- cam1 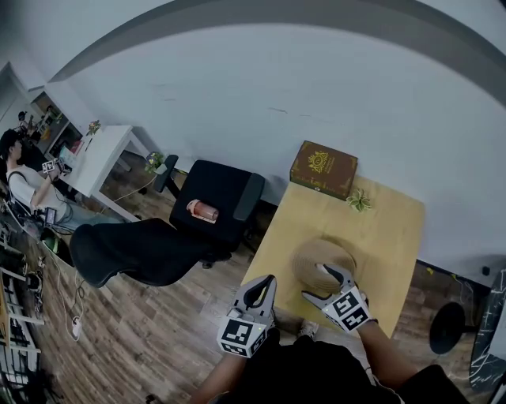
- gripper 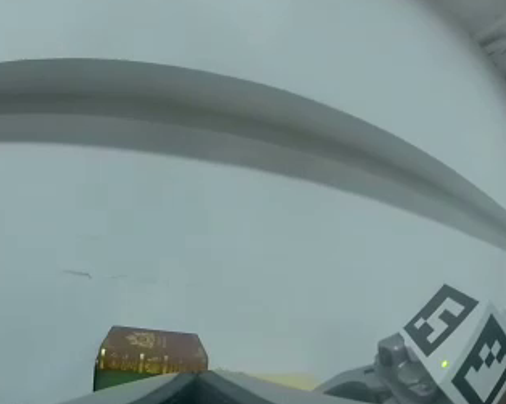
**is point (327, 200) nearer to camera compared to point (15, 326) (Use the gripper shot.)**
No.

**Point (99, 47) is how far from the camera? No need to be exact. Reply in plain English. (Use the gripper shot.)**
Estimated at 468 mm.

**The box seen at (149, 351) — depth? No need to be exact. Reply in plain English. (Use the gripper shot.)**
I'd say 377 mm.

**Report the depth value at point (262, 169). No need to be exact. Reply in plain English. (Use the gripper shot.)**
It's 735 mm away.

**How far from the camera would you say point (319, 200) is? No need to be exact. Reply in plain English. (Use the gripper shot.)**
Roughly 799 mm from the viewpoint.

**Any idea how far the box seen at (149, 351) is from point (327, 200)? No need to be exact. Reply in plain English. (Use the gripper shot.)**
I get 682 mm.

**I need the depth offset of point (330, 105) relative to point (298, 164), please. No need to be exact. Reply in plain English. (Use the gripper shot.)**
That's about -115 mm.

